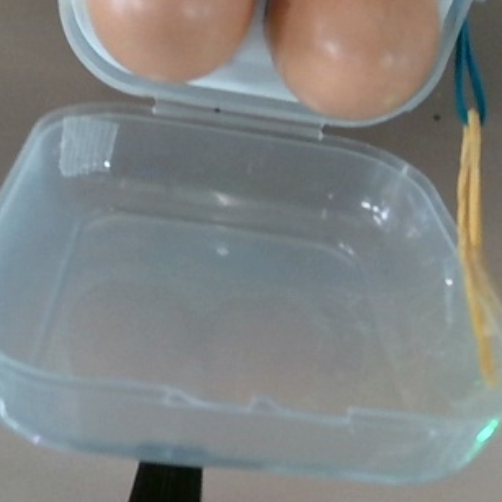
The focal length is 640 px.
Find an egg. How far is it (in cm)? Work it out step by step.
Location: (354, 8)
Opposite edges: (265, 26), (439, 26)
Size in pixels = 439 - 265 = 174 px
Actual size ≈ 4.2 cm
Depth = focal length * actual size / size in pixels = 640 * 4.2 / 174 = 15.4 cm
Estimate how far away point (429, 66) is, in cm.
15.7
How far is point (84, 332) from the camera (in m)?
0.165
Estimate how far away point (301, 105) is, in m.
0.173
